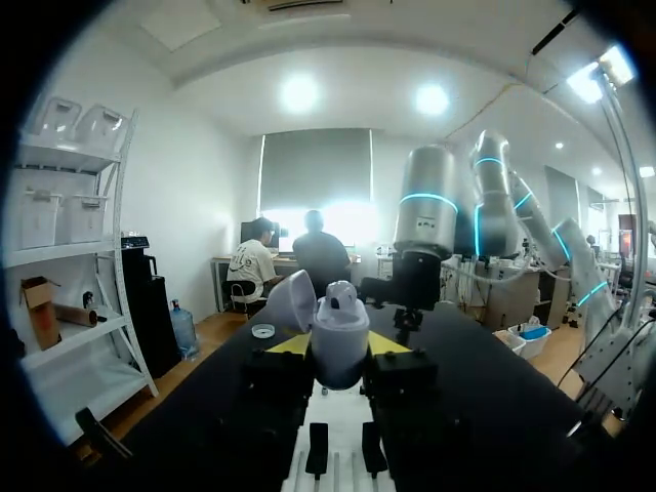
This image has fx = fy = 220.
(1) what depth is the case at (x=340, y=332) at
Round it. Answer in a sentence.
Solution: It's roughly 0.08 m from the lens.
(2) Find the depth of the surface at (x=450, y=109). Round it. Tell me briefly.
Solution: Approximately 1.90 m.
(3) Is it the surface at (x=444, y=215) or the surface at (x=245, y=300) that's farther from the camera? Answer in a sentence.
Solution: The surface at (x=245, y=300) is deeper.
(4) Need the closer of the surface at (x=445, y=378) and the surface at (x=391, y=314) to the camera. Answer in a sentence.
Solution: The surface at (x=445, y=378) is the nearer one.
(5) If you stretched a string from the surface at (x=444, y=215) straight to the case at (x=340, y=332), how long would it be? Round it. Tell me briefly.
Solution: Best guess: 0.26 m.
